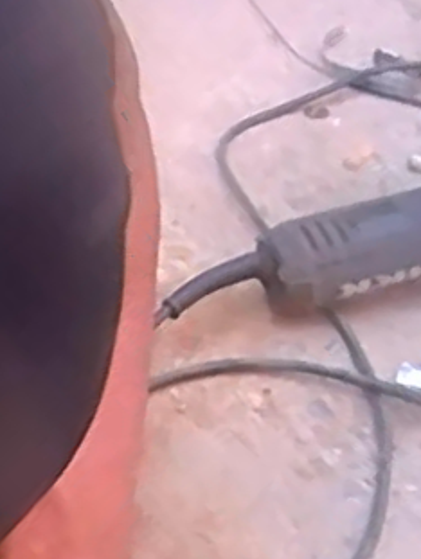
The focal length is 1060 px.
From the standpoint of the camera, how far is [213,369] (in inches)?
24.46

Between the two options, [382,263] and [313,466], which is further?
[382,263]

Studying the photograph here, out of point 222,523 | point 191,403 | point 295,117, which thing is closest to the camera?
point 222,523

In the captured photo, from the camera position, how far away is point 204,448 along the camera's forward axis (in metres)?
0.575

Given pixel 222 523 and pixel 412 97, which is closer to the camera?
pixel 222 523

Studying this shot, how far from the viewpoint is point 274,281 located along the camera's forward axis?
63.7cm

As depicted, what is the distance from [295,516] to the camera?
0.539 m

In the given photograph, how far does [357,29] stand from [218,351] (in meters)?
0.493

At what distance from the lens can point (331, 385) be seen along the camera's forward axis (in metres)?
0.607

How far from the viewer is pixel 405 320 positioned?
0.652 m

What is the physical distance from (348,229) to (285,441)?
0.137 metres

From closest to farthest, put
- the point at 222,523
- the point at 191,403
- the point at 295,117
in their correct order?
the point at 222,523 → the point at 191,403 → the point at 295,117

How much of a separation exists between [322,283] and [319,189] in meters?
0.174

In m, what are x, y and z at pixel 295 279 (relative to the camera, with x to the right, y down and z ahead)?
(0.051, 0.000, 0.622)

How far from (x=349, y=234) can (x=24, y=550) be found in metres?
0.359

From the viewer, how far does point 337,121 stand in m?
0.851

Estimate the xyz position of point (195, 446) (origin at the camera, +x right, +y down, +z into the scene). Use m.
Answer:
(-0.008, 0.091, 0.577)

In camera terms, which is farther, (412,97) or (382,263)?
(412,97)

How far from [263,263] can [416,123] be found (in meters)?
0.293

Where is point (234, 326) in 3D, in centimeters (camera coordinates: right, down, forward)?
(1.5, 2.9, 64.9)

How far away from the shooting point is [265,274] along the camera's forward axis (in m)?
0.641

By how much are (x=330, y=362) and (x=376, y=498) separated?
0.105 metres

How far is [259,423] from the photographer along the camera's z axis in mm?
590
